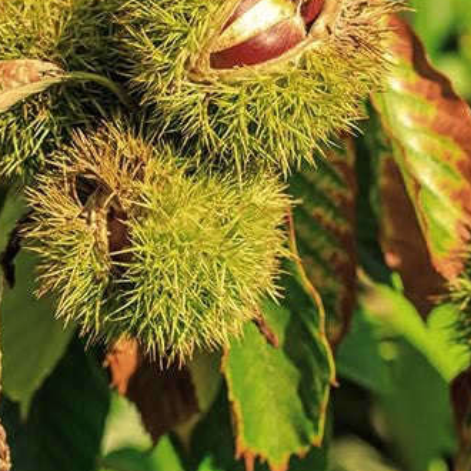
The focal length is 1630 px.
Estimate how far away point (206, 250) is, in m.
0.43
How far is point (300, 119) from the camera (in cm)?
43.3
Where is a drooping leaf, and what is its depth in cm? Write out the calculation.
Pixel: (430, 149)
Endpoints: (396, 17), (456, 271)
Size in the image = √((456 - 396)² + (271 - 17)²) = 261 px
Physical size ≈ 8.0 cm
Depth = focal length · physical size / size in the image = 1630 · 8.0 / 261 = 50.0 cm
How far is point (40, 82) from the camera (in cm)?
44.1
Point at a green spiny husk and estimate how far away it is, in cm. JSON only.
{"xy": [200, 9], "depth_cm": 43.1}
